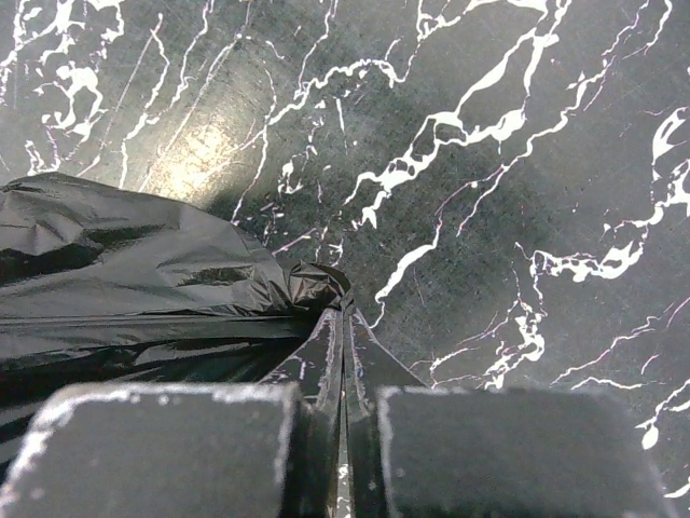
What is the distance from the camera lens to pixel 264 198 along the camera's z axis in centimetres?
26.1

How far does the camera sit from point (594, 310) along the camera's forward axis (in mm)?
261

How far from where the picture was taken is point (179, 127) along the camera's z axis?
0.26 m

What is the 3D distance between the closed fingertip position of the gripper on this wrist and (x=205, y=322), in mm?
56

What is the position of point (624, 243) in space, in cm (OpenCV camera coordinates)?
(16.6, -1.2, 25.1)

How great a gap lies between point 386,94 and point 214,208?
12.6cm

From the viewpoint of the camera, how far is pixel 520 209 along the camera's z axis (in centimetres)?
25.2

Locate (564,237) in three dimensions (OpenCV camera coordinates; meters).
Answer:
(0.130, -0.015, 0.253)

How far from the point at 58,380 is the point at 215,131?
0.16 m

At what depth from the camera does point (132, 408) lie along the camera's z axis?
34 mm

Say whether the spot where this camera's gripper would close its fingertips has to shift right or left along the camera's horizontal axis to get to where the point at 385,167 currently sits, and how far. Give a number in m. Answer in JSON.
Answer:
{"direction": "right", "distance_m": 0.023}

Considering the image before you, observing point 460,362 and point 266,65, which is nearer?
point 266,65

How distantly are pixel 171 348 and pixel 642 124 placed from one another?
0.27m

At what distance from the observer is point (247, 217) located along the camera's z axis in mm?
265

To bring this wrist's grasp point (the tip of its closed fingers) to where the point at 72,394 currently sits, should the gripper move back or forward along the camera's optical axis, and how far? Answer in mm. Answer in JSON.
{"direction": "back", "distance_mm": 114}

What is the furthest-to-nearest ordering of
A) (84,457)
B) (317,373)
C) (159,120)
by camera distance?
(159,120) → (317,373) → (84,457)

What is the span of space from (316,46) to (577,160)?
6.49 inches

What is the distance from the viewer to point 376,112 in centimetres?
24.7

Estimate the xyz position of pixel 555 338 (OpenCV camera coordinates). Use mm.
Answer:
(131, 47, 266)

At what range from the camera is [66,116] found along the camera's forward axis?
0.26 meters

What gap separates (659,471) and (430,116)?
27.8 centimetres

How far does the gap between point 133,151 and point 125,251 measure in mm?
122

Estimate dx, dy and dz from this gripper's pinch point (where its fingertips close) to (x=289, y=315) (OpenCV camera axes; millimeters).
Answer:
(-22, 1, 16)

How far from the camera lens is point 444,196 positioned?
25.4 centimetres

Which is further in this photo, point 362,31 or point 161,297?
point 362,31

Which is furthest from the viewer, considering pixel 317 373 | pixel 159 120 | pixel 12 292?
pixel 159 120
